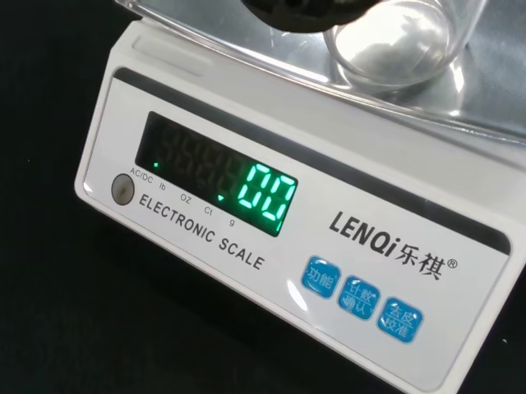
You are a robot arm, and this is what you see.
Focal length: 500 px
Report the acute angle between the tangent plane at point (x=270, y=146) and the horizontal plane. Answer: 26 degrees
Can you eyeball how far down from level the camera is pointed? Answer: 66 degrees
